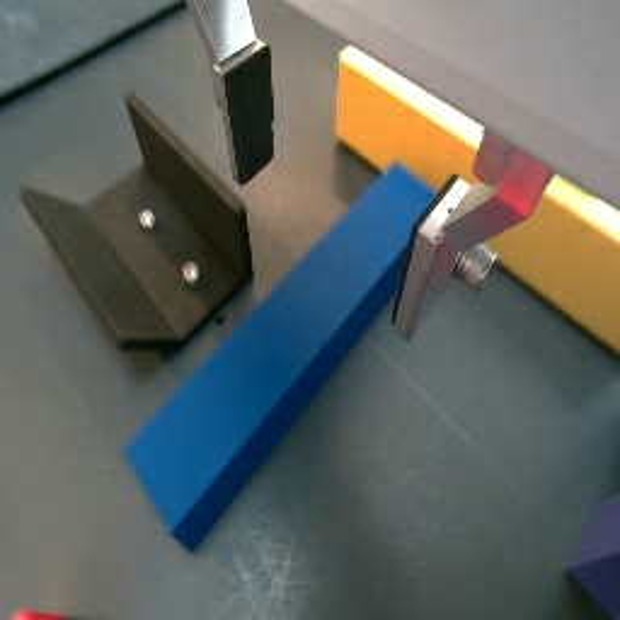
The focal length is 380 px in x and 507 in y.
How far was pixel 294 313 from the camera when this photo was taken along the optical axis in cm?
19.3

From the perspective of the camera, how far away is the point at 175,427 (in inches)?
6.58

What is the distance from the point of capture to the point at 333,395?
0.698 ft

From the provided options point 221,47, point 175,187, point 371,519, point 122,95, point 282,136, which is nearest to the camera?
point 221,47

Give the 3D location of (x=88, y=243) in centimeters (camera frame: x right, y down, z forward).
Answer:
(-13.4, -3.1, 23.4)

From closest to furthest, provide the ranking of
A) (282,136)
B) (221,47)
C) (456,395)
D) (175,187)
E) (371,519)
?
1. (221,47)
2. (371,519)
3. (456,395)
4. (175,187)
5. (282,136)

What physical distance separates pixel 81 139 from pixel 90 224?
3.68 inches

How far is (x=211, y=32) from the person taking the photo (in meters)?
0.152

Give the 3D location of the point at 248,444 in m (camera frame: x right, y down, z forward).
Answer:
(-0.024, 0.045, 0.168)

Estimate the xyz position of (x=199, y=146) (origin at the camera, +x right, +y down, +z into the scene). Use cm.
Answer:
(-8.4, -9.9, 30.5)

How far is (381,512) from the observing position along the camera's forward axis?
0.610 feet

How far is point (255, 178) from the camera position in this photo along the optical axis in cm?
28.9

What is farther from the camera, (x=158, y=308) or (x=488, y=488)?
(x=158, y=308)

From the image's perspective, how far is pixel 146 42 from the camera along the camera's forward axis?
1.229 ft

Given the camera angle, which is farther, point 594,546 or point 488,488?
point 488,488

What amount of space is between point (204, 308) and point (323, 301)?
7.8 cm

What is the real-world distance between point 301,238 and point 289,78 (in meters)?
0.149

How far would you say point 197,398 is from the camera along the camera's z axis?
0.173 meters

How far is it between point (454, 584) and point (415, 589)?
1.8cm

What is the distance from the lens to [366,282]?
0.660 ft

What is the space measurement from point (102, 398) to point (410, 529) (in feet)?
0.568

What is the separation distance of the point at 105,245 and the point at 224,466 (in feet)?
0.498
